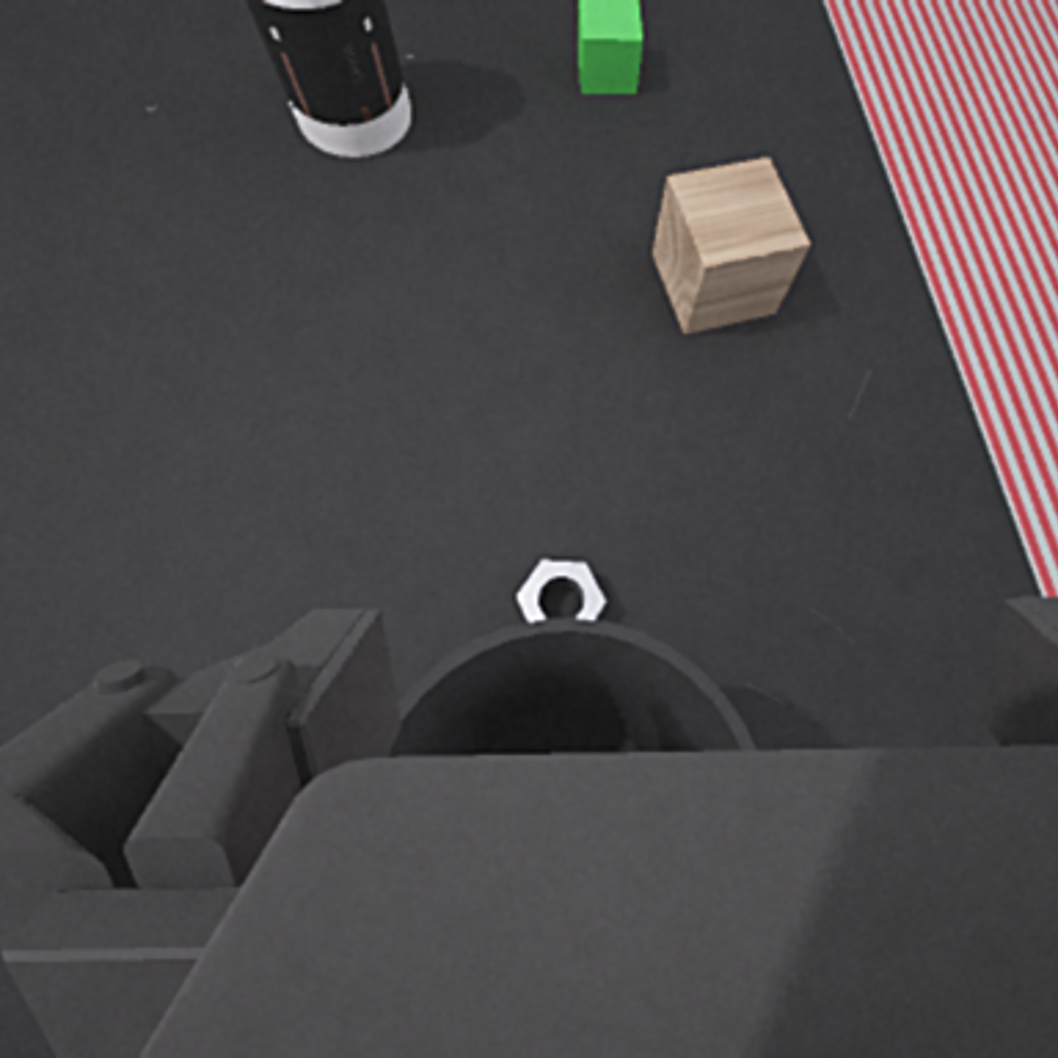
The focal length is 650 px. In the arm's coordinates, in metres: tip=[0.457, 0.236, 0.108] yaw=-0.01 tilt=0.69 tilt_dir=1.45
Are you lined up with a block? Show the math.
Block: pixel (610, 45)
Where the gripper would land if lowered vertically: (628, 695)
Error right in the picture: about -0.002 m
Error up in the picture: about 0.277 m
Picture right, in the arm's axes = (cos(yaw), sin(yaw)) = (cos(-0.01), sin(-0.01)) = (1.000, -0.010)
Picture up, in the arm's axes = (-sin(yaw), cos(yaw)) = (0.010, 1.000)
Move = error right * picture right + error up * picture up = -0.002 * (1.000, -0.010) + 0.277 * (0.010, 1.000) = (0.001, 0.277) m
Goal = tip + move = (0.457, 0.236) + (0.001, 0.277) = (0.458, 0.513) m
Length of the move = sqrt(0.001^2 + 0.277^2) = 0.277 m
Lined up (within 0.02 m)? 0.277 >= 0.02, so no
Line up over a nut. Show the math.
Nut: pixel (560, 577)
Where the gripper would land if lowered vertically: (628, 695)
Error right in the picture: about -0.019 m
Error up in the picture: about 0.042 m
Picture right, in the arm's axes = (cos(yaw), sin(yaw)) = (cos(-0.01), sin(-0.01)) = (1.000, -0.010)
Picture up, in the arm's axes = (-sin(yaw), cos(yaw)) = (0.010, 1.000)
Move = error right * picture right + error up * picture up = -0.019 * (1.000, -0.010) + 0.042 * (0.010, 1.000) = (-0.019, 0.042) m
Goal = tip + move = (0.457, 0.236) + (-0.019, 0.042) = (0.438, 0.278) m
Length of the move = sqrt((-0.019)^2 + 0.042^2) = 0.046 m
Lined up to begin with (within 0.02 m)? 0.046 >= 0.02, so no
